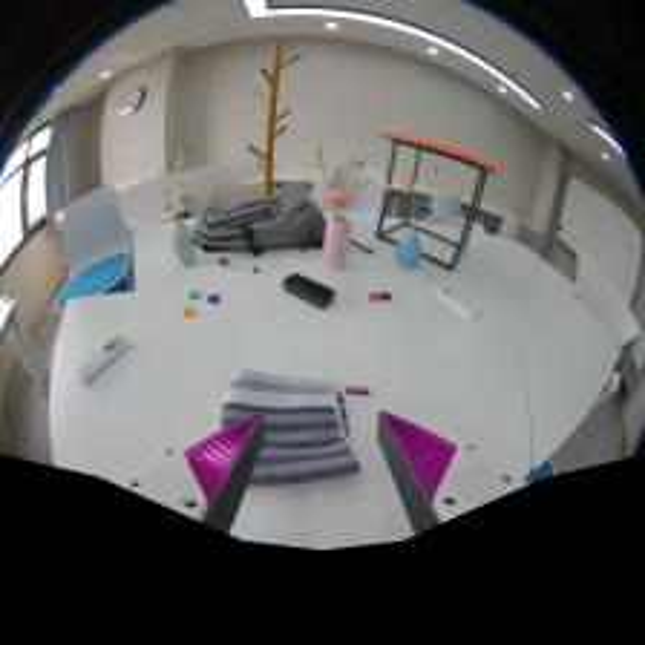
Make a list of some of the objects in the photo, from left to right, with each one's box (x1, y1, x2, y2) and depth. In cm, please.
- green vase: [173, 222, 196, 268]; 65.7 cm
- gray backpack: [193, 193, 325, 256]; 76.4 cm
- striped cloth: [222, 371, 360, 487]; 36.6 cm
- wooden coat rack: [248, 37, 299, 196]; 108.7 cm
- black case: [282, 274, 334, 308]; 60.9 cm
- pink vase: [322, 216, 351, 268]; 67.8 cm
- blue white chair: [331, 164, 386, 216]; 156.1 cm
- blue vase: [397, 230, 423, 268]; 77.7 cm
- blue white chair: [429, 193, 466, 227]; 220.4 cm
- white marker: [438, 288, 475, 320]; 68.3 cm

